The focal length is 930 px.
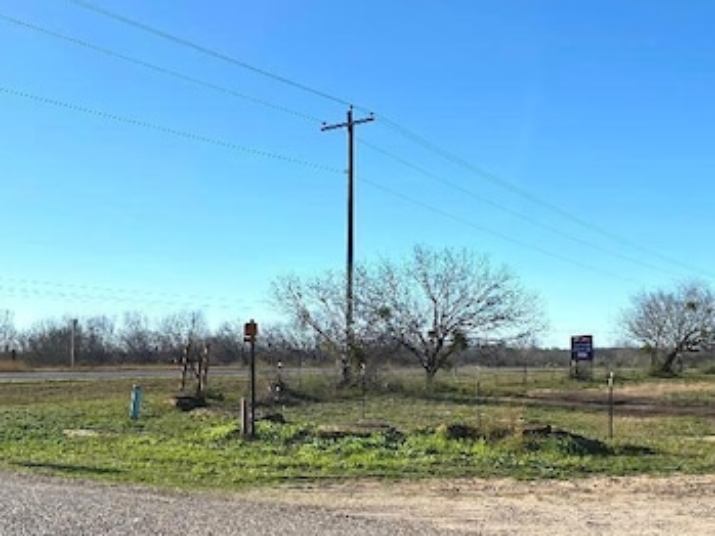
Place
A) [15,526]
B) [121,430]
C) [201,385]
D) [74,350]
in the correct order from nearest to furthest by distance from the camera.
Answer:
[15,526], [121,430], [201,385], [74,350]

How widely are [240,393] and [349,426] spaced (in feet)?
38.7

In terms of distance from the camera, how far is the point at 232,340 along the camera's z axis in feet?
196

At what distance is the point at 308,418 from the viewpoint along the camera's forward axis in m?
23.6

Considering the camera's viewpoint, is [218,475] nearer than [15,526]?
No

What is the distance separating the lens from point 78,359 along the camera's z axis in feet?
221

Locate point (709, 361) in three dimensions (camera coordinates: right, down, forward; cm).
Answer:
(2517, 674, 6682)

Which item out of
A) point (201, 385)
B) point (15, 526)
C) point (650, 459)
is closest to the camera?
point (15, 526)

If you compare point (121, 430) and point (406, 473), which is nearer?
point (406, 473)

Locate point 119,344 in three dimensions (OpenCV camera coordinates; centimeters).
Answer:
(-1820, 593, 7075)

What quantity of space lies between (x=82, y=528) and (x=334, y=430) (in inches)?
447

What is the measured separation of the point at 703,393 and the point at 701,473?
1028 inches

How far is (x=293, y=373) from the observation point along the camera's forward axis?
39.3 meters

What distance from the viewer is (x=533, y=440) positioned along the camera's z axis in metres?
15.8

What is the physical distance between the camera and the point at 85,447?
16167mm

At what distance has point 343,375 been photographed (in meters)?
36.8

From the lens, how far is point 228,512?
8840mm

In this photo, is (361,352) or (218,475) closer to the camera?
(218,475)

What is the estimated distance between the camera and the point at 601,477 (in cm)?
1285

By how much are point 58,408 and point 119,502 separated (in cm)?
1786

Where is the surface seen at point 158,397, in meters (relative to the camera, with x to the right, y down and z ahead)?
(-6.39, 4.20, 29.60)

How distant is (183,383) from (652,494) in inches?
877

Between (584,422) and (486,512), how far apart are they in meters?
14.1
